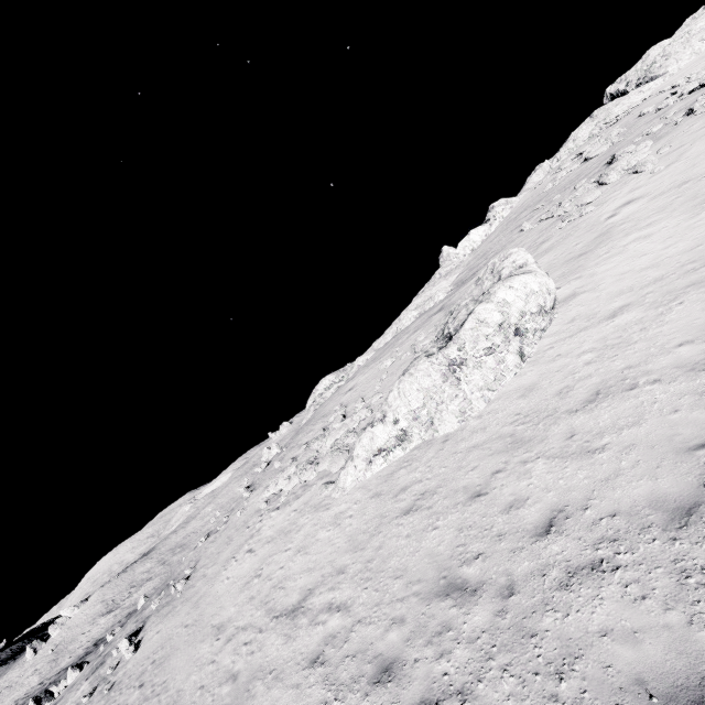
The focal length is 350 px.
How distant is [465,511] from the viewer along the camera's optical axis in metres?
8.75

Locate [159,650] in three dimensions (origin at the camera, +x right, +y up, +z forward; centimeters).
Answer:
(-742, -1144, 1353)

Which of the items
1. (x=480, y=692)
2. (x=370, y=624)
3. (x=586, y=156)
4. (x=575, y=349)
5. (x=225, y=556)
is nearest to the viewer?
(x=480, y=692)

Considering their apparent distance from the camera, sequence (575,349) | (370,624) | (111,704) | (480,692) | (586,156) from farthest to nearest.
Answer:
(586,156)
(111,704)
(575,349)
(370,624)
(480,692)

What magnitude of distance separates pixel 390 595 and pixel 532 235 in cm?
2323

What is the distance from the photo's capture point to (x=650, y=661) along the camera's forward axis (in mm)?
4348

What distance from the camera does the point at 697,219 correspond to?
1326cm

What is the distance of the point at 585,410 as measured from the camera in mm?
9016

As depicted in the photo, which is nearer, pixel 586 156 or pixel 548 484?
pixel 548 484

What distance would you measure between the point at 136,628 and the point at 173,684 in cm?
955

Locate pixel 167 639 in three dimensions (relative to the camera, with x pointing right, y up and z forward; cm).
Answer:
(-722, -1123, 1380)

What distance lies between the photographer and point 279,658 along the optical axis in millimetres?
8781

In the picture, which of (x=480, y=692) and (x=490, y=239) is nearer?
(x=480, y=692)

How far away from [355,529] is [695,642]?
8.47 m

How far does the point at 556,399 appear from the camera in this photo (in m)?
10.2

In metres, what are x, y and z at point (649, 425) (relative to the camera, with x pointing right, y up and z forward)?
(6.22, -1.53, 7.38)

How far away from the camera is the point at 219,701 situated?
29.2ft

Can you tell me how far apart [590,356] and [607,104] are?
7497 centimetres

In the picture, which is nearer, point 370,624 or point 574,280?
point 370,624

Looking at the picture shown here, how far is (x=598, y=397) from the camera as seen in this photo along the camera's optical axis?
912cm

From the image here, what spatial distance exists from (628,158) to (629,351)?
65.0 ft

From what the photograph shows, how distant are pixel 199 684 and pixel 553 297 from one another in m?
17.1

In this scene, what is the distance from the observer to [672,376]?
26.7ft
